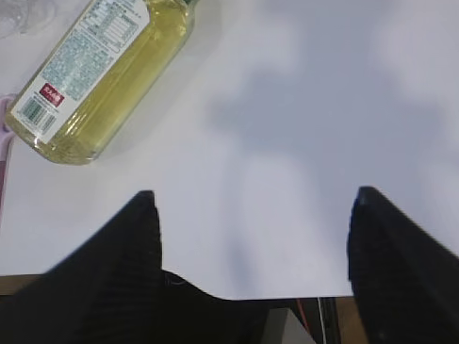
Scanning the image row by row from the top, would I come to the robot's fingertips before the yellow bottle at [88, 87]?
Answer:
No.
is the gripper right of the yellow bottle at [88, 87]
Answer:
Yes.
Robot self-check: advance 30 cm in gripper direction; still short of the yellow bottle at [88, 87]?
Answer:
No.
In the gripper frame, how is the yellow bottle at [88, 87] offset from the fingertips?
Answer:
Left 10.7 cm, then down 4.6 cm, then forward 19.4 cm.
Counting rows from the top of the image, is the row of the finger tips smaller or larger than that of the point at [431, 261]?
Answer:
Smaller.
